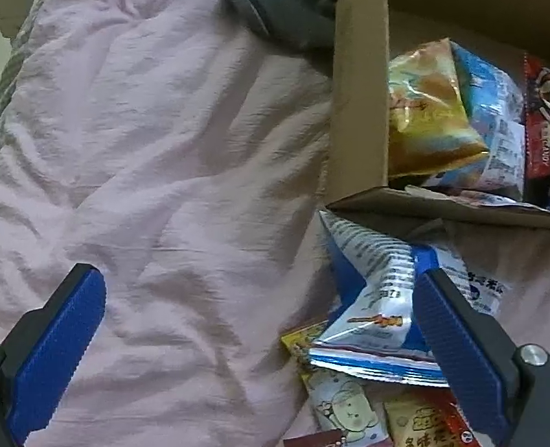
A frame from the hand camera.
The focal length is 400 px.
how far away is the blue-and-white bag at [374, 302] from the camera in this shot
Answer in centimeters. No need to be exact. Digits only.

18

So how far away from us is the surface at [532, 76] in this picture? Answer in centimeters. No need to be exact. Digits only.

26

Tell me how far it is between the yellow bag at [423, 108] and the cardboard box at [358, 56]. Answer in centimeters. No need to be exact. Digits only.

5

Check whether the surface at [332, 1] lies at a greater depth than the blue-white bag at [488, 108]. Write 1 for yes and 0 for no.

1

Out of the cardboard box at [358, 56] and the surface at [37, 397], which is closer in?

surface at [37, 397]

